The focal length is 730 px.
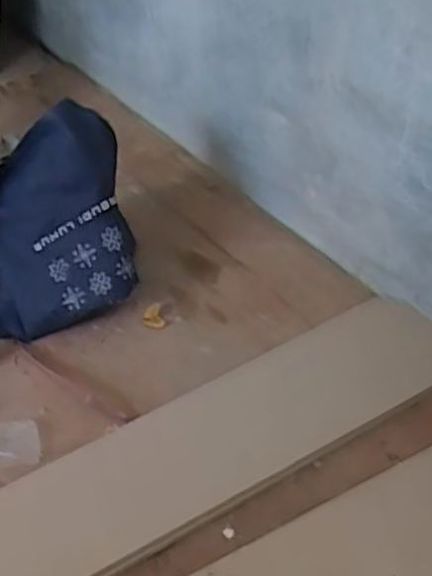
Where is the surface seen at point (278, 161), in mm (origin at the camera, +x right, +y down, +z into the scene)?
(65, -130, 823)

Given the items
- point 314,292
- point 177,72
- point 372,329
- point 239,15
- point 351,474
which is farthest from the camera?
point 177,72

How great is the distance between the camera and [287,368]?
639 millimetres

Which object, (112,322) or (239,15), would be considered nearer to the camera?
(112,322)

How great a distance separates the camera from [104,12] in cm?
105.1

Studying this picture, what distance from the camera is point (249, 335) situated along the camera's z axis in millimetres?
705

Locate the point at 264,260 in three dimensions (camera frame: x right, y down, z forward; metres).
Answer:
(0.049, -0.026, 0.786)

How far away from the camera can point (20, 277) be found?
2.200 feet

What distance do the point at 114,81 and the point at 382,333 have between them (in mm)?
606

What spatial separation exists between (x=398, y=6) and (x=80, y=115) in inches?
10.25

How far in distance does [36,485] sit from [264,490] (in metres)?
0.179

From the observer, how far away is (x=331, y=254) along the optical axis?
78.4cm

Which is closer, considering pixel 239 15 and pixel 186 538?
pixel 186 538

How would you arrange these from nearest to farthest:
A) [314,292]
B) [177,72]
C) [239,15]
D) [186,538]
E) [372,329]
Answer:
[186,538] < [372,329] < [314,292] < [239,15] < [177,72]

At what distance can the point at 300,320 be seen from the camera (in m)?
0.727

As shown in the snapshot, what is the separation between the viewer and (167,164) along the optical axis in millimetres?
932

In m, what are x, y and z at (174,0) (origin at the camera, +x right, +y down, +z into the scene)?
(-0.049, -0.317, 0.887)

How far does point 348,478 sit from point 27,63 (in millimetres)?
874

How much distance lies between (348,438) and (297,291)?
7.63 inches

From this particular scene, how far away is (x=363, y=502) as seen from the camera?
53.2cm

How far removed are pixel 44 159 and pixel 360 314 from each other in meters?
0.316

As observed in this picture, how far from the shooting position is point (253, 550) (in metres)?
0.502

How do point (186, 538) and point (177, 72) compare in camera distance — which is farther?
point (177, 72)
